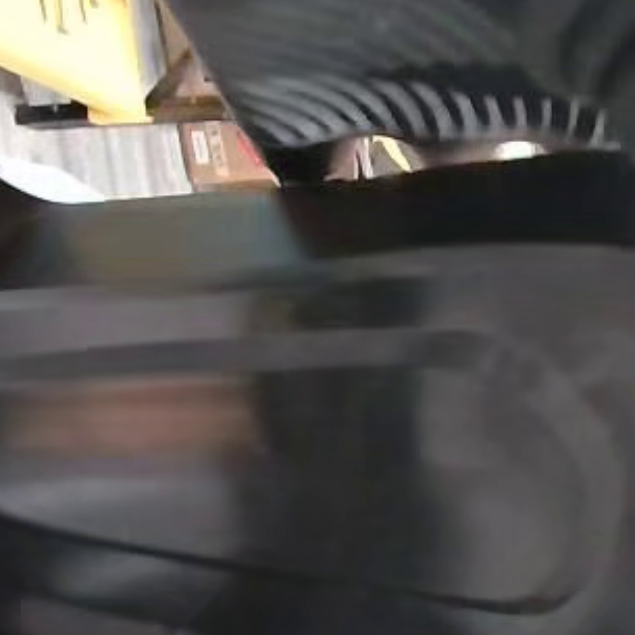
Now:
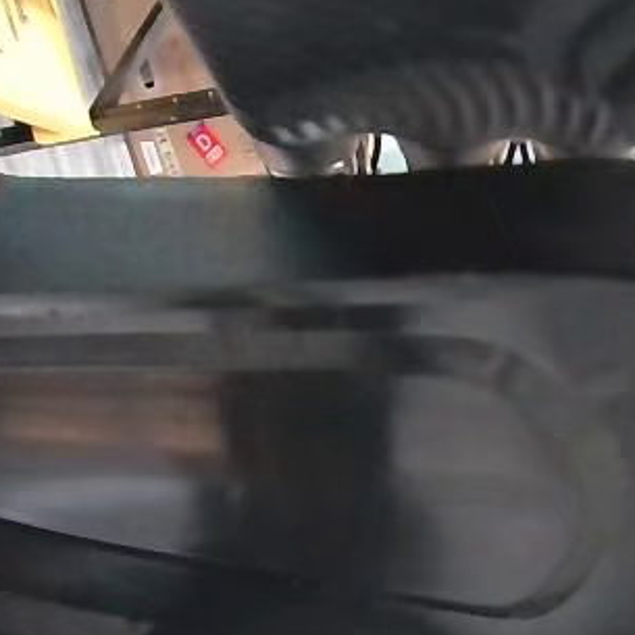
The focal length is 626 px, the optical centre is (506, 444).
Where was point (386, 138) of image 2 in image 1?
on the gripper
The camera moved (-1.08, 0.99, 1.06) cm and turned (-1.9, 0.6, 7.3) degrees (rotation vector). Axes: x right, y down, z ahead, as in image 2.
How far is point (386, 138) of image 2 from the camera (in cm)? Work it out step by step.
In image 1: it moves with the camera, so can't triangulate
Estimated depth ~ 8.3 cm
